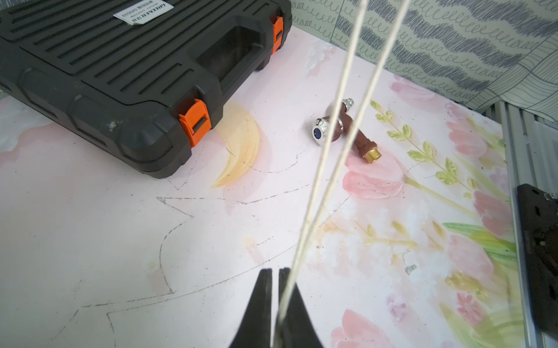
**If I wanted my jaws lined up with the orange latch at (277,27), how far would I slide sideways?**
0.005 m right

**find the forward offset of the orange latch at (277,27) from the fingertips along the approach axis**
about 0.338 m

